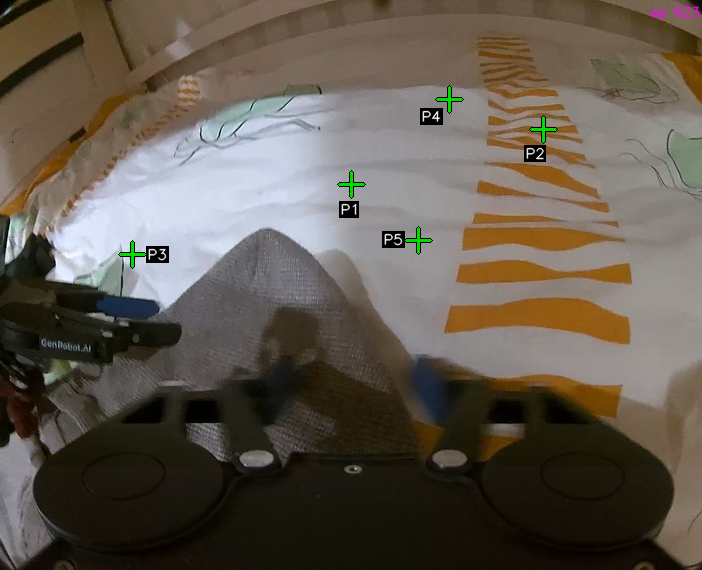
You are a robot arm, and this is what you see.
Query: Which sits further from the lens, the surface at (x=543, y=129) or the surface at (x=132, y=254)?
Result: the surface at (x=132, y=254)
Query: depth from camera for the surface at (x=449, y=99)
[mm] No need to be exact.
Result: around 308 mm
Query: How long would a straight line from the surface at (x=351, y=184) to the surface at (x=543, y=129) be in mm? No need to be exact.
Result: around 188 mm
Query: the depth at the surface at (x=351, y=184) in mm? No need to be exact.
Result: around 236 mm
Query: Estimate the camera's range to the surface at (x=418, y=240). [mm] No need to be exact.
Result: around 185 mm
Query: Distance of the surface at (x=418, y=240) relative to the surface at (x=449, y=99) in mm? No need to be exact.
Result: around 232 mm
